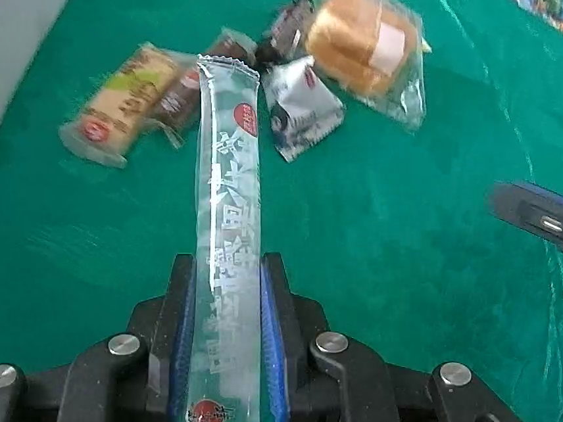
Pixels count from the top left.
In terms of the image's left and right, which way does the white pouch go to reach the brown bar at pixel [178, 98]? left
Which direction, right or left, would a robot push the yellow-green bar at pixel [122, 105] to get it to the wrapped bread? right
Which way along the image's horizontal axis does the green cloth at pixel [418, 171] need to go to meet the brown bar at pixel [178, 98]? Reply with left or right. left
